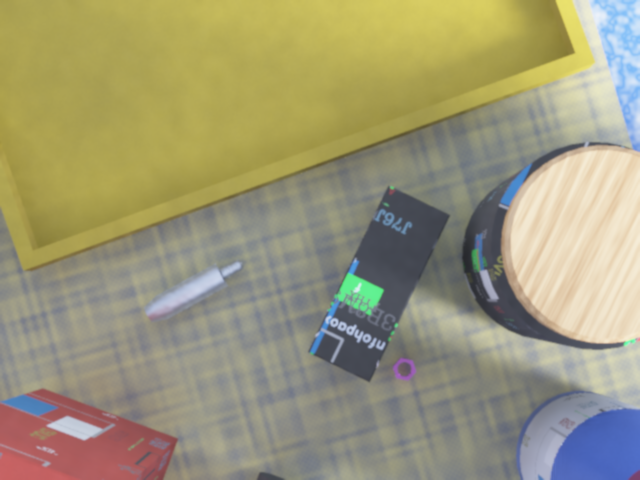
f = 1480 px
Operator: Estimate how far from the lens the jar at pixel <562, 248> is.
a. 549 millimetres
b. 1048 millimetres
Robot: a.
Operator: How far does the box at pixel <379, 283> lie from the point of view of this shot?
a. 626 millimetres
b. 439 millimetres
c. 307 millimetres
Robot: a.
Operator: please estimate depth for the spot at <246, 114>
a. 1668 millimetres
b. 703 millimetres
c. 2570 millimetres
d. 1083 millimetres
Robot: b.
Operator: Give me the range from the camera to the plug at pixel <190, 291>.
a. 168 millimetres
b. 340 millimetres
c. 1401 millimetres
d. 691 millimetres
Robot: d.
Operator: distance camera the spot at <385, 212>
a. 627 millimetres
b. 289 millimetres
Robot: a.
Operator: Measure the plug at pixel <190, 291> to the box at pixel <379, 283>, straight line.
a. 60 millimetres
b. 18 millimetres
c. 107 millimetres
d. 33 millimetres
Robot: c.
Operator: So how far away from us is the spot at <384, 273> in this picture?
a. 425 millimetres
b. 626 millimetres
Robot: b.
